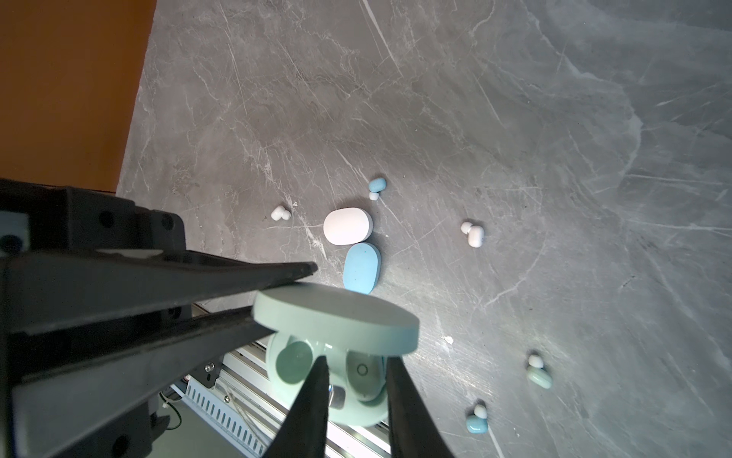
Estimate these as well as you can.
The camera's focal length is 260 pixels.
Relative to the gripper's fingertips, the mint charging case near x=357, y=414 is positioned 0 centimeters left, 2 centimeters down and 0 centimeters back.
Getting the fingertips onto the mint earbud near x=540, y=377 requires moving 17 centimeters right, 15 centimeters down and 10 centimeters forward.
